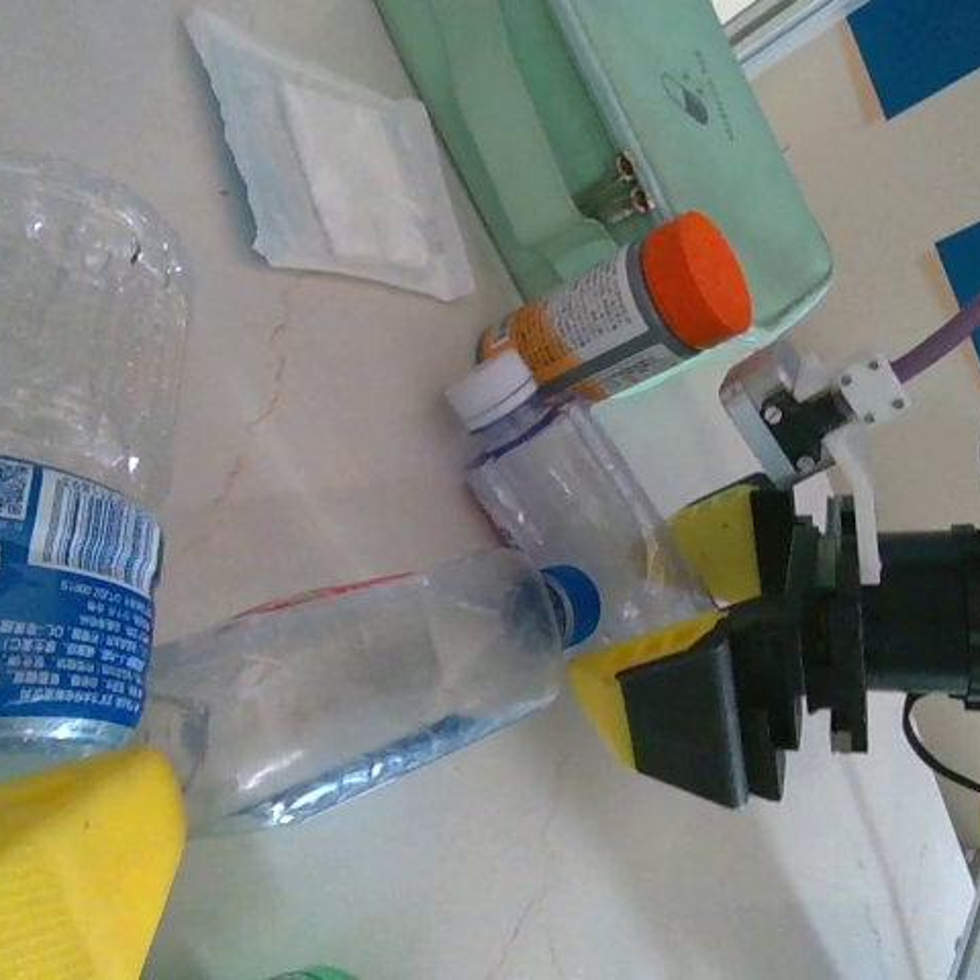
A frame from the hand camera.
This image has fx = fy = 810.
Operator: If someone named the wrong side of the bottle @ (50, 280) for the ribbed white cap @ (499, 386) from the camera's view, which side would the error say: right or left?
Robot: left
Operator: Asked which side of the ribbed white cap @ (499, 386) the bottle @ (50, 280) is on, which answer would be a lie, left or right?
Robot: right
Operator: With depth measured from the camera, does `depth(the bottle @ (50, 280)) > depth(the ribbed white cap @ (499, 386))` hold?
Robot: no
